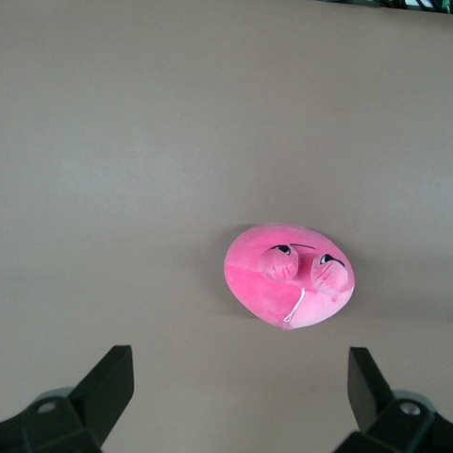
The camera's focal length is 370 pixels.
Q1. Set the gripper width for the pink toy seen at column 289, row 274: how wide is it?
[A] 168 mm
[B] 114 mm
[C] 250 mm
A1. [A] 168 mm

